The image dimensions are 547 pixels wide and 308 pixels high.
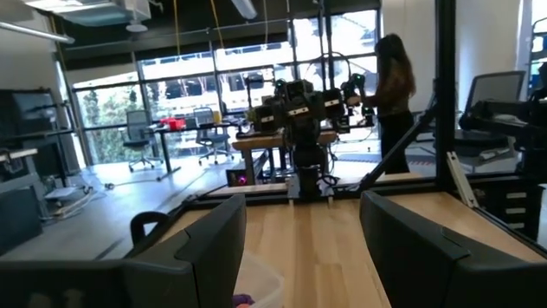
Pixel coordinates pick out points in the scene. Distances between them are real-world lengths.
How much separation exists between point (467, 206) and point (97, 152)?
18.158ft

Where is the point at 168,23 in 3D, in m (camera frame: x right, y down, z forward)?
(-1.655, -2.043, 4.414)

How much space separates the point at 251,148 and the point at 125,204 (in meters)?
2.596

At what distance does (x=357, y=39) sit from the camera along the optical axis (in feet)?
12.868

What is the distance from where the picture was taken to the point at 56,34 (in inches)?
170.52

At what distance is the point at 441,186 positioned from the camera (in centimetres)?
74.3

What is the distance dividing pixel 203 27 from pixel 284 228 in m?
4.420

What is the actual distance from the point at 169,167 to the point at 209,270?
16.134ft

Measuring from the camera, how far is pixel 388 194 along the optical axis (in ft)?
2.503

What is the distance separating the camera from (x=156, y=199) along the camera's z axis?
3.764 meters

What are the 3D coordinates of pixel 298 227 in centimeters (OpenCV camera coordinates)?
(5.7, 16.8, 63.9)

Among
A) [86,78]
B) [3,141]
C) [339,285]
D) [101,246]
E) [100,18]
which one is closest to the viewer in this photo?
[339,285]

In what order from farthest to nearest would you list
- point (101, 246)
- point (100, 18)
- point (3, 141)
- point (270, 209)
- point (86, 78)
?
point (86, 78) > point (100, 18) > point (3, 141) > point (101, 246) > point (270, 209)

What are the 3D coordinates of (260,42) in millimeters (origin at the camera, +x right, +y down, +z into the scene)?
(-192, -1700, 4315)

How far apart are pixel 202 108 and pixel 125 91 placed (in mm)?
1386

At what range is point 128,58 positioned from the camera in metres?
4.585

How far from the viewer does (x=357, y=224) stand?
0.621 metres

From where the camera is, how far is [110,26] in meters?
4.499

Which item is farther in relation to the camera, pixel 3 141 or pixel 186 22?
pixel 186 22

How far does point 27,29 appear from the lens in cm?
382.8

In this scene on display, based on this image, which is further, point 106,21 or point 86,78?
point 86,78

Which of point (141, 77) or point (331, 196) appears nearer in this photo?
point (331, 196)

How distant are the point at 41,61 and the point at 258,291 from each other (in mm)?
5418
